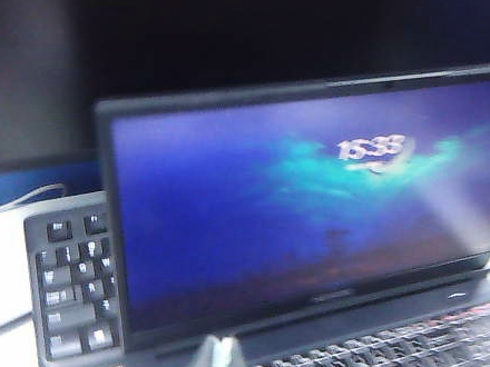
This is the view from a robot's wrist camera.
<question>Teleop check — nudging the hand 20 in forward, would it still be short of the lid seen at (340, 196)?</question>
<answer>nope</answer>
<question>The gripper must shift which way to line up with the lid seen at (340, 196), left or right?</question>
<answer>That's right.</answer>
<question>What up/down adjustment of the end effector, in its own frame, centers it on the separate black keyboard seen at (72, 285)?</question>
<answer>Move the gripper 9.5 in down.</answer>
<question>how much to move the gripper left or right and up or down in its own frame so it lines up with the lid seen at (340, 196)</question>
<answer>Shift 2.3 in right and 5.5 in down.</answer>
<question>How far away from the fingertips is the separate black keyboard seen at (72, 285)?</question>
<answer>It's 15.3 in.</answer>
